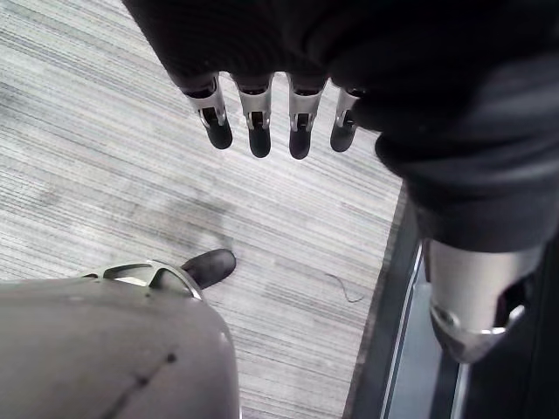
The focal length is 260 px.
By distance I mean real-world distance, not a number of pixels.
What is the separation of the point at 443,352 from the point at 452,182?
60.7 cm

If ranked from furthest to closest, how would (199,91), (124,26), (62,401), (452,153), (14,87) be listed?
(124,26), (14,87), (199,91), (62,401), (452,153)

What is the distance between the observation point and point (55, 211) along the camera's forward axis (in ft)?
1.725

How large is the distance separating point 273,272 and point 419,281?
313 millimetres

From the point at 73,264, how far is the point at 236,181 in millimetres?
362

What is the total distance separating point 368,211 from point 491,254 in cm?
62.7

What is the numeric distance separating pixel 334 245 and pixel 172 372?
54.3cm

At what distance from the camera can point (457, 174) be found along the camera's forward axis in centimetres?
6.3

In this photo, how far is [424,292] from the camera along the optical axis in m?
0.553

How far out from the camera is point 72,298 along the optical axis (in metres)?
0.159

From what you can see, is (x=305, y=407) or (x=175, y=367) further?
(x=305, y=407)

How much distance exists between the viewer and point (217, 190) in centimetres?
60.9

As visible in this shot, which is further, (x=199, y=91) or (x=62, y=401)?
(x=199, y=91)

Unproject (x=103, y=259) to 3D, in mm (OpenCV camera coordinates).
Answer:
(-370, 86, 535)

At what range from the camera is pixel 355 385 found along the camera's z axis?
61.4 centimetres

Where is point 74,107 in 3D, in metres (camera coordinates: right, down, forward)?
(-0.447, -0.230, 0.558)

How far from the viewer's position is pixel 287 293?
0.613 metres

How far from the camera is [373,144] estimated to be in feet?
2.384

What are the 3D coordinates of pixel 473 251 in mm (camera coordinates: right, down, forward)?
(57, 11, 81)

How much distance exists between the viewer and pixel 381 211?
0.701 m

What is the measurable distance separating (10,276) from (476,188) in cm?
72.0

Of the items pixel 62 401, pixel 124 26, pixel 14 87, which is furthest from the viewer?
pixel 124 26

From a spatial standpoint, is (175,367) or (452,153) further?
(175,367)
